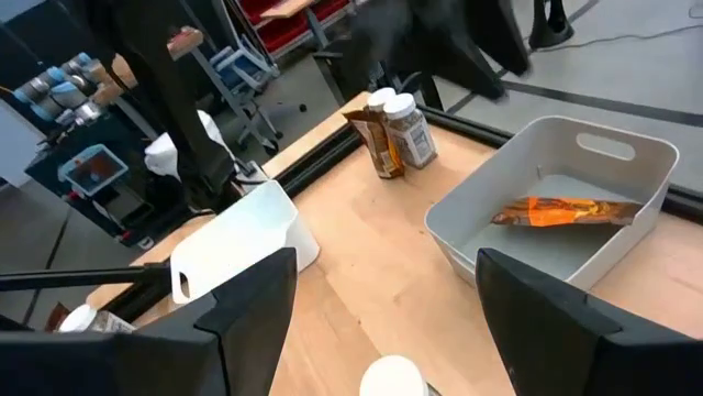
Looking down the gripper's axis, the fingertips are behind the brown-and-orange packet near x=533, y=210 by 0.238 metres.
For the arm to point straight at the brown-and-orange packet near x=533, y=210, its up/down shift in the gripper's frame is 0.082 metres down.
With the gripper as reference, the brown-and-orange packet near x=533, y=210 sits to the right.
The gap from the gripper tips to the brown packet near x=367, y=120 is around 0.417 metres.
